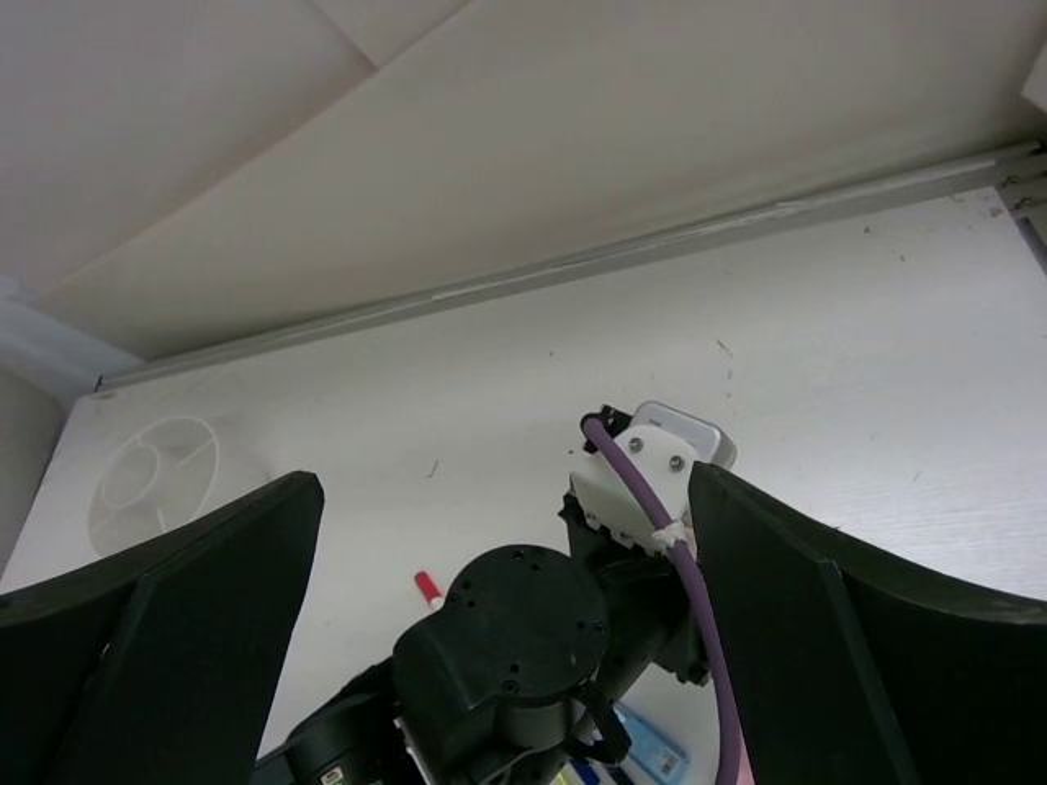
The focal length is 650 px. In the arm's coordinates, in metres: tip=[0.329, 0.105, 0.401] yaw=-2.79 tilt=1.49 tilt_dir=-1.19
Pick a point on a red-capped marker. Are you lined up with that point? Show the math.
Red-capped marker: pixel (422, 579)
Going straight down, the gripper lands at: (702, 723)
Gap right in the image ≈ -0.219 m
Gap up in the image ≈ 0.124 m
Image right, in the arm's axes = (cos(yaw), sin(yaw)) = (cos(-2.79), sin(-2.79)) = (-0.939, -0.344)
Image up, in the arm's axes = (-sin(yaw), cos(yaw)) = (0.344, -0.939)
Move = gap right × image right + gap up × image up = -0.219 × (-0.939, -0.344) + 0.124 × (0.344, -0.939) = (0.248, -0.041) m
Target = tip + move = (0.329, 0.105) + (0.248, -0.041) = (0.577, 0.064) m
Length of the move = √(0.248² + (-0.041)²) = 0.251 m
Lined up (within 0.02 m)? 0.251 ≥ 0.02, so no
